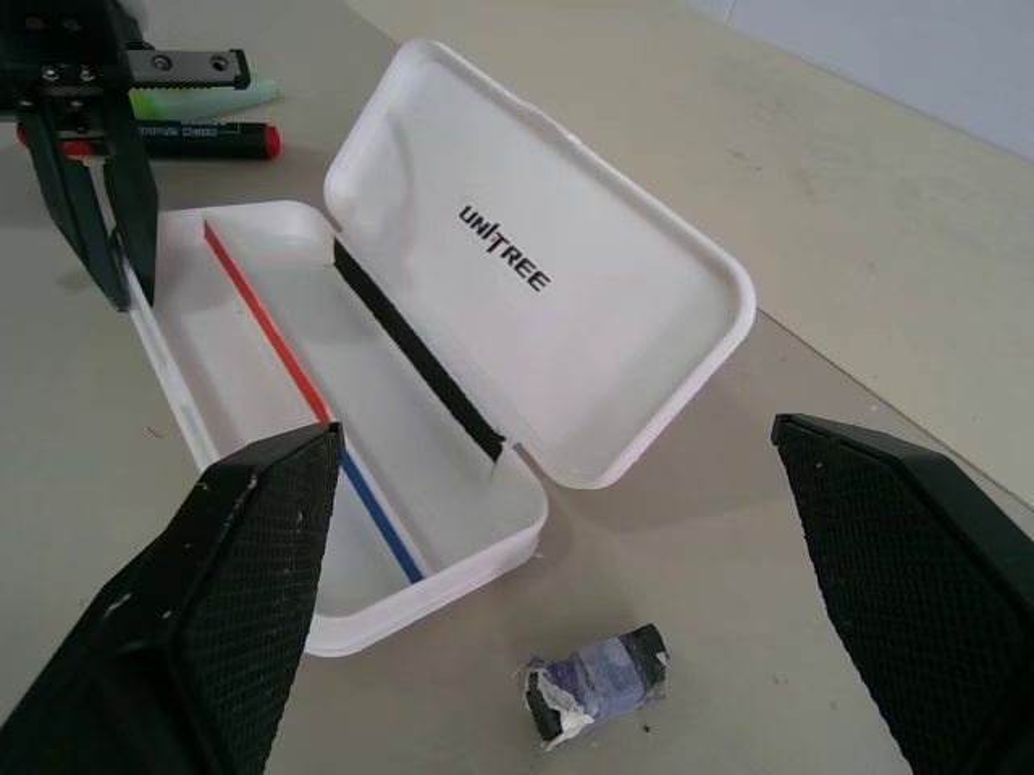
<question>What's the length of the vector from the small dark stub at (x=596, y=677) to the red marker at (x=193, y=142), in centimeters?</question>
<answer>about 33.2 cm</answer>
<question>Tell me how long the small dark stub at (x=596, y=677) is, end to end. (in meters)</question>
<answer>about 0.043 m</answer>
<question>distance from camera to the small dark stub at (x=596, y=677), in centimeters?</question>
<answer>about 17.7 cm</answer>
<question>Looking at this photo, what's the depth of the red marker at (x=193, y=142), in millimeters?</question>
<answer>about 339 mm</answer>
